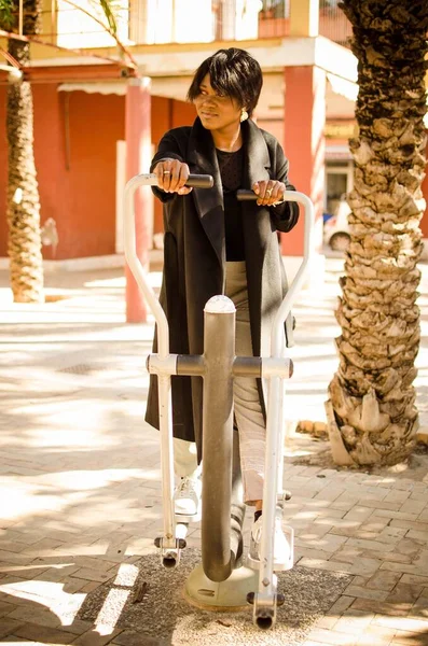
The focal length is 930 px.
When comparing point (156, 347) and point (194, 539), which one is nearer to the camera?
point (156, 347)

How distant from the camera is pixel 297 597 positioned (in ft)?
11.7

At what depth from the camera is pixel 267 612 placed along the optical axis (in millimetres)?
2846

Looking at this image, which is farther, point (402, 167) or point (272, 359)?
point (402, 167)

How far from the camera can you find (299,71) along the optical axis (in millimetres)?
15047

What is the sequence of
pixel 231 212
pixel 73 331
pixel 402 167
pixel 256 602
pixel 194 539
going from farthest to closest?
pixel 73 331
pixel 402 167
pixel 194 539
pixel 231 212
pixel 256 602

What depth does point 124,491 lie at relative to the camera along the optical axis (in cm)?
495

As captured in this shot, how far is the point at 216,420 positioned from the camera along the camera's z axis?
2779 millimetres

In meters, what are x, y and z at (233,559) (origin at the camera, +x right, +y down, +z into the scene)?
(0.07, 0.83, 3.26)

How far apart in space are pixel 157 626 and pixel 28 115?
1026 centimetres

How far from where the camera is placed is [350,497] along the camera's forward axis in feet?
15.9

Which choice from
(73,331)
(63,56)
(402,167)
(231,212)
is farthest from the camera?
(63,56)

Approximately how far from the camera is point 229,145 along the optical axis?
11.2ft

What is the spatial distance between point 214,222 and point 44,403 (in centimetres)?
412

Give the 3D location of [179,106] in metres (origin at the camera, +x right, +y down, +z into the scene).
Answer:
(-0.80, -5.05, 21.59)

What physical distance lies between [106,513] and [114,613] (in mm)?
1187

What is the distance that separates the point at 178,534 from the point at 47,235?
49.9ft

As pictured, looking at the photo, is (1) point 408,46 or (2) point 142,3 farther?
(2) point 142,3

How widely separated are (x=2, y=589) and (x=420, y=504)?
2.22 metres

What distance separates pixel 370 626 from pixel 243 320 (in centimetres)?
120

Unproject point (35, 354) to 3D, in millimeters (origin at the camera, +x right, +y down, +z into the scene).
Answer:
(-1752, 311, 9086)

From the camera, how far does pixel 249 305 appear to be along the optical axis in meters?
3.36

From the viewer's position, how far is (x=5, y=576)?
3.73 m
